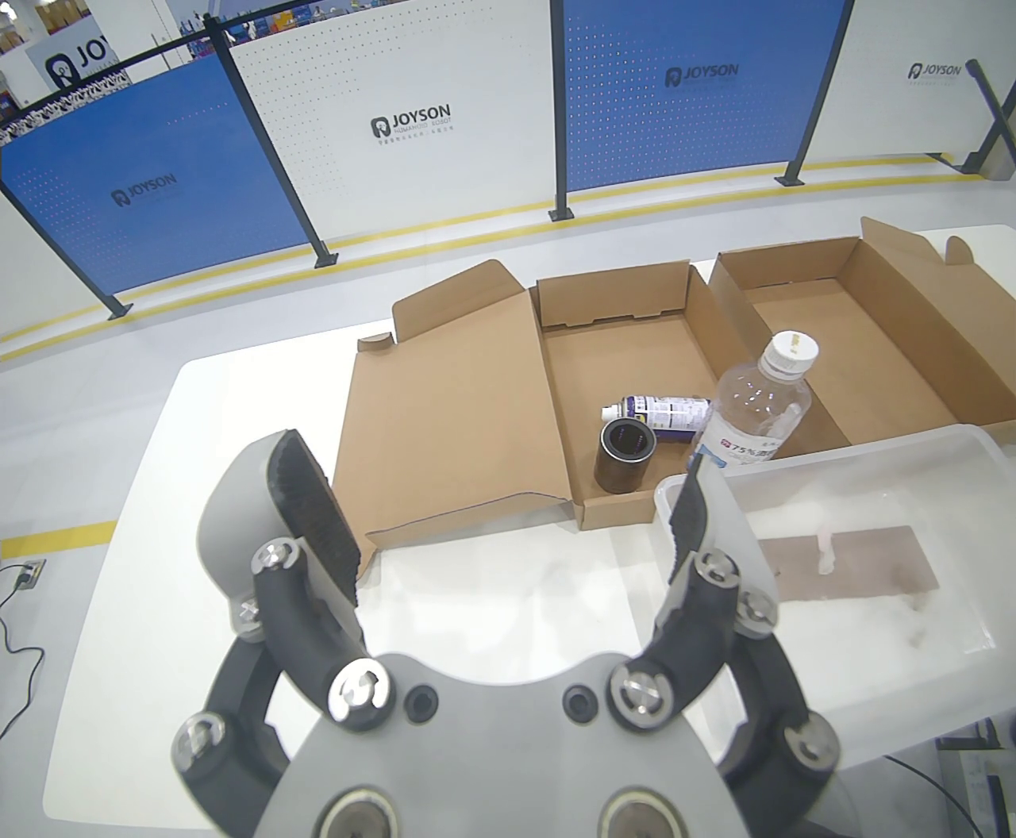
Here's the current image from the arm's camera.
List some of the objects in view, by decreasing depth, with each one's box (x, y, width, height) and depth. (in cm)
1. open cardboard box: [333, 261, 418, 309], 43.5 cm
2. black cylindrical container: [594, 418, 62, 76], 37.2 cm
3. brown rectangular sheet: [760, 526, 179, 76], 32.9 cm
4. clear plastic bottle: [690, 331, 128, 136], 28.0 cm

